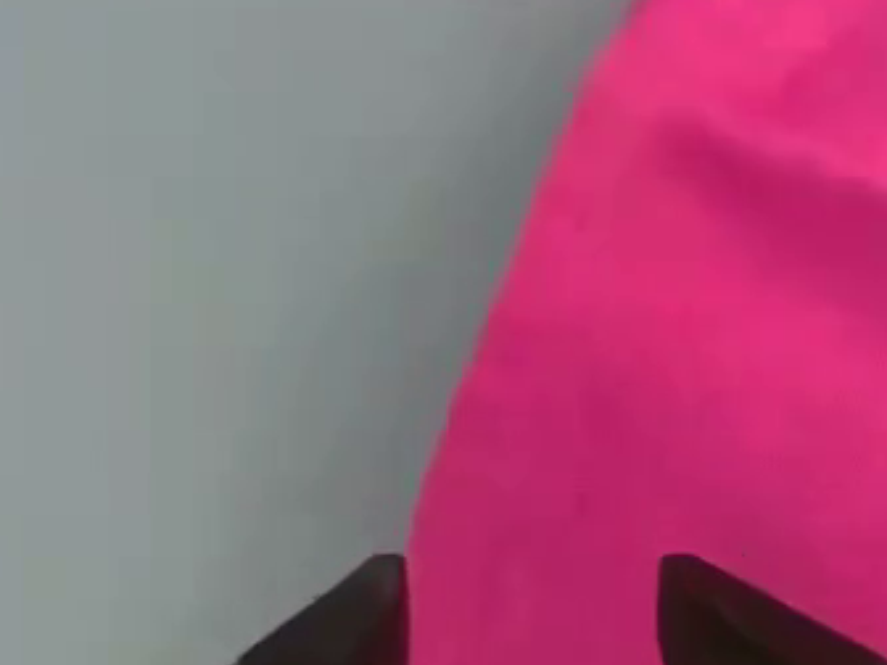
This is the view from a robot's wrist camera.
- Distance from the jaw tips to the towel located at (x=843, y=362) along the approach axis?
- 0.05 m or so.
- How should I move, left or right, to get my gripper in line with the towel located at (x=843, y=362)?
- Easy: right.
